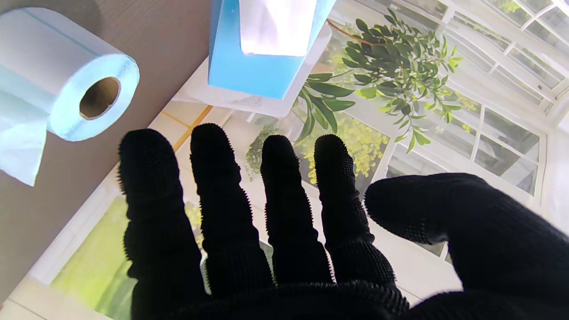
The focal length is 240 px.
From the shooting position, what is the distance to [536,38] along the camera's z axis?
28.18 inches

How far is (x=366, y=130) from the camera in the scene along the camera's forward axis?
505 mm

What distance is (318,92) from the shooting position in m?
0.51

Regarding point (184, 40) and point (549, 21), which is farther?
point (549, 21)

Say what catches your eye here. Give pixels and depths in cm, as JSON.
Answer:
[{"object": "label roll", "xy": [75, 89], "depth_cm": 17.3}]

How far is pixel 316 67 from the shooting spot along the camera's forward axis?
53.2 centimetres

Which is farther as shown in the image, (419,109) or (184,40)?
(419,109)

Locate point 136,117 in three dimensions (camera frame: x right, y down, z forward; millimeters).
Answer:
(-253, -67, 398)

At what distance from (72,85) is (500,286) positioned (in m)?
0.24

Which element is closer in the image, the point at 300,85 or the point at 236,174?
the point at 236,174

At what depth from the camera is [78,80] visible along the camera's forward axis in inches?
6.76

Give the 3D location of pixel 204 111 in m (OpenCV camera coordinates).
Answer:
(-0.167, -0.090, 0.471)

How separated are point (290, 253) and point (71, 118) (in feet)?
0.66

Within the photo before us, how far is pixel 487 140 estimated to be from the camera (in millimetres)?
557

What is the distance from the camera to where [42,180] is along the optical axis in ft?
0.94

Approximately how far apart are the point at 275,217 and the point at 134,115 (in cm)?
39.0

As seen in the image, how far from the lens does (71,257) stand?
0.38 m

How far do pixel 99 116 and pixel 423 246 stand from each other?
53.4 centimetres
